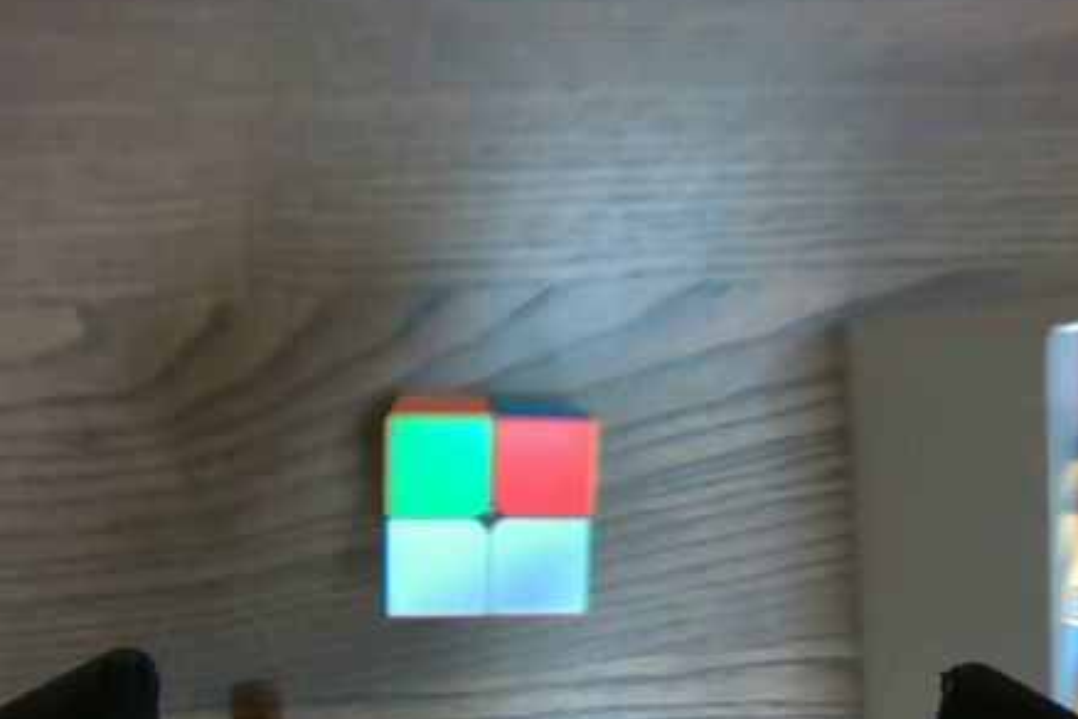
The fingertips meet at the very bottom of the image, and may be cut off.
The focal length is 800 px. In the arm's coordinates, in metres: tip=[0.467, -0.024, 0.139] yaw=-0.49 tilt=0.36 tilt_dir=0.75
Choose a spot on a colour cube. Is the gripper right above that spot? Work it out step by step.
Colour cube: at (491, 456)
Where the gripper would land: (499, 503)
Gap right in the picture ~ -0.002 m
Gap up in the picture ~ 0.010 m
Picture right, in the arm's axes = (cos(yaw), sin(yaw)) = (cos(-0.49), sin(-0.49)) = (0.882, -0.471)
Picture up, in the arm's axes = (-sin(yaw), cos(yaw)) = (0.471, 0.882)
Move = gap right * picture right + gap up * picture up = -0.002 * (0.882, -0.471) + 0.010 * (0.471, 0.882) = (0.003, 0.010) m
Target = tip + move = (0.467, -0.024) + (0.003, 0.010) = (0.470, -0.014) m
Distance to move = sqrt(0.003**2 + 0.010**2) = 0.010 m
Lined up (within 0.02 m)? 0.010 < 0.02, so yes
